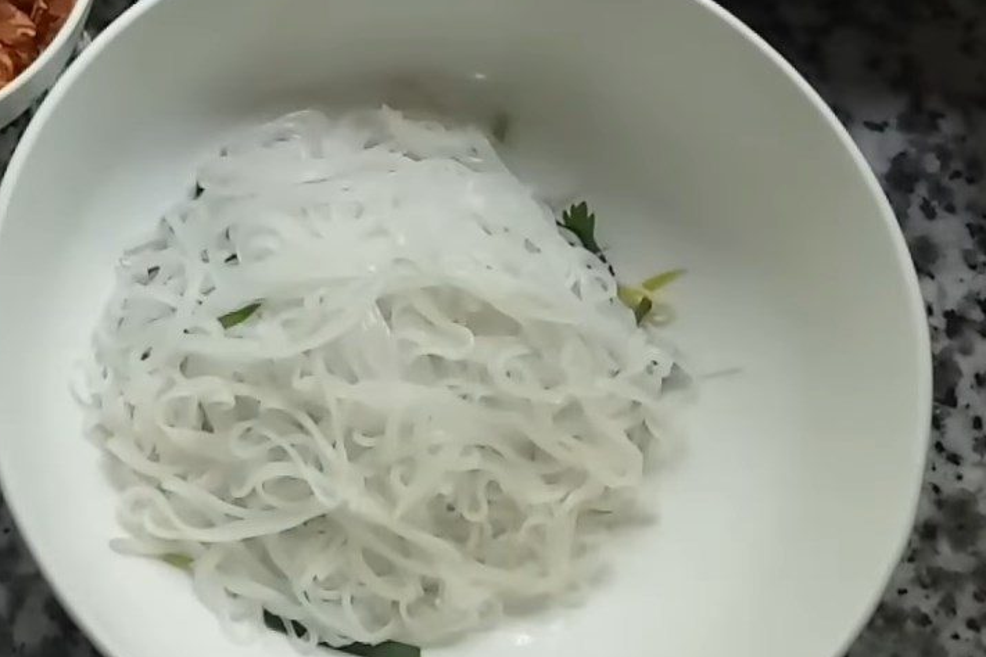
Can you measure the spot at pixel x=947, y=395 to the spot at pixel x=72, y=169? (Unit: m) The direct distance between the spot at pixel x=947, y=395 and the spot at pixel x=72, y=169 works out to 0.214 m.
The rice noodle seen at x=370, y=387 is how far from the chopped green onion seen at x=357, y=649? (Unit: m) The actual distance between the chopped green onion seen at x=357, y=649 and the rice noodle seen at x=370, y=387 is close to 0.056 m.
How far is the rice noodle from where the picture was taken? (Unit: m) The rice noodle appears at a camera distance of 0.487 m.
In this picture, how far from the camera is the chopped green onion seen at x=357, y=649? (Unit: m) The chopped green onion seen at x=357, y=649 appears at a camera distance of 0.479 m.
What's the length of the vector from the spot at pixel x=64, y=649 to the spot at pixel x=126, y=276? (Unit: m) The segment joining the spot at pixel x=64, y=649 and the spot at pixel x=126, y=276 has a length of 0.084 m.
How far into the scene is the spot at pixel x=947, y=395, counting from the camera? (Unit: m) The z-distance from the camera to the spot at pixel x=947, y=395 is 0.540 m.
